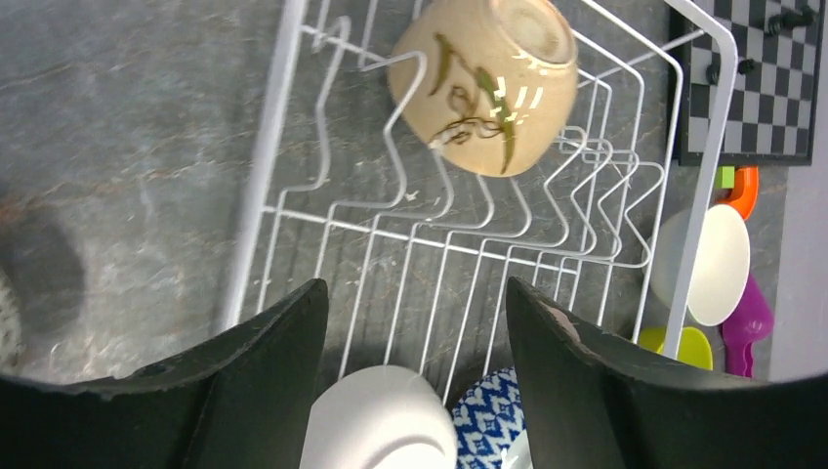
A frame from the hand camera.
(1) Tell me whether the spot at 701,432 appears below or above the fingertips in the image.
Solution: In the image, the spot at 701,432 is below the fingertips.
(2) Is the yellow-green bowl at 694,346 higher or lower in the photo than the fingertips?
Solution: In the photo, the yellow-green bowl at 694,346 appears lower than the fingertips.
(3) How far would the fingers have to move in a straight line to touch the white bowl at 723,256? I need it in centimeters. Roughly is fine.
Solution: That's about 43 centimeters.
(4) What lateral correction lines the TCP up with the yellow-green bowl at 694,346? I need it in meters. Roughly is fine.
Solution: Estimate: 0.29 meters to the right.
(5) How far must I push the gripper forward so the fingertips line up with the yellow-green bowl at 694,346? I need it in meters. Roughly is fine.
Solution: About 0.11 meters.
